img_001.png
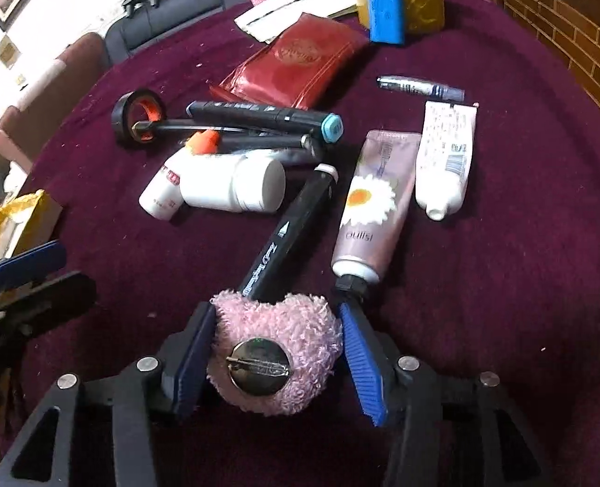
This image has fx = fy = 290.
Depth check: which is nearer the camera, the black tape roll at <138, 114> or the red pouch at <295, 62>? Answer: red pouch
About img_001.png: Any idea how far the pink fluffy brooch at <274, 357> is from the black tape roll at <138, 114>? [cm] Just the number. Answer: 26.3
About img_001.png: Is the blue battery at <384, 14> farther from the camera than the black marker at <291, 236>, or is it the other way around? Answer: blue battery
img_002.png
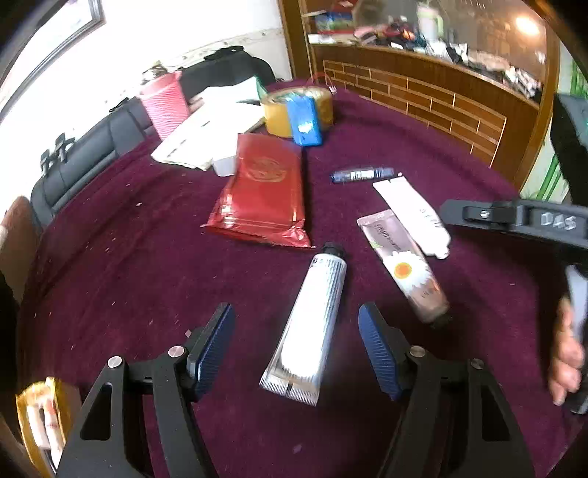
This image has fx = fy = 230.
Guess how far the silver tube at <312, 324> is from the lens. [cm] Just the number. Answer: 12.9
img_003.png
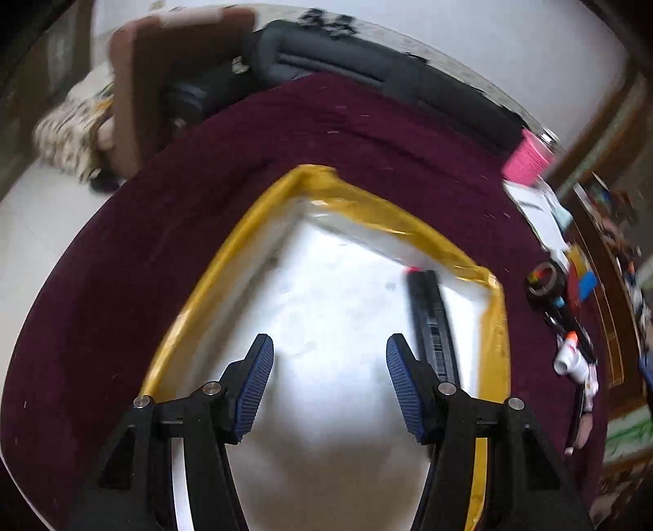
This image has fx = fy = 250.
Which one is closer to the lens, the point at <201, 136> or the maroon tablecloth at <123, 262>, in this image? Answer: maroon tablecloth at <123, 262>
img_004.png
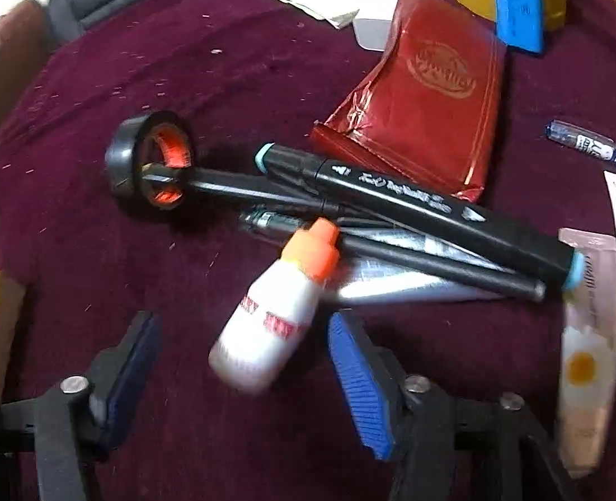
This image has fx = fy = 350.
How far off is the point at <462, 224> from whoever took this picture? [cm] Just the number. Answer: 10.9
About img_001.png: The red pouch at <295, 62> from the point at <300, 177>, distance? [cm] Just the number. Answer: 10.2
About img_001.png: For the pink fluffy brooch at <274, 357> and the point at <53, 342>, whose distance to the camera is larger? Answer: point at <53, 342>
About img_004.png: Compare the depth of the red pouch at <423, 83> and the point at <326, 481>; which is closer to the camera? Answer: point at <326, 481>
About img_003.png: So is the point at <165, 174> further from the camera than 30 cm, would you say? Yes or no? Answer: no
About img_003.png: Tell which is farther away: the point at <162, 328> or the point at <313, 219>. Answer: point at <313, 219>
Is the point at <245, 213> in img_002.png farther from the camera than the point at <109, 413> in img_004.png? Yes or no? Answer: yes
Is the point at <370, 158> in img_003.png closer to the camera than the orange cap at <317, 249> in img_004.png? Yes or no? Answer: no
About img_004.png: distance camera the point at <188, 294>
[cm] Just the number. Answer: 16.3
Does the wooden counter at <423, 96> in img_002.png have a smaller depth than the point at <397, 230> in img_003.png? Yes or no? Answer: no
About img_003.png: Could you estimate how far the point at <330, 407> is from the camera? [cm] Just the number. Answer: 12.4
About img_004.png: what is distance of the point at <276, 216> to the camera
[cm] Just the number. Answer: 15.8
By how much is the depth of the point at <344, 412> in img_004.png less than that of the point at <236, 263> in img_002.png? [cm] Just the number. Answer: 5.8
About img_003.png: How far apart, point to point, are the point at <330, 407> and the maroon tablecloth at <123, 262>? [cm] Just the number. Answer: 16.0
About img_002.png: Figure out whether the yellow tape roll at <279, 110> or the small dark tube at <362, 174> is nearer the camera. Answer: small dark tube
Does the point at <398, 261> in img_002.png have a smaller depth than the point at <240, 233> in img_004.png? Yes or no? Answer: yes
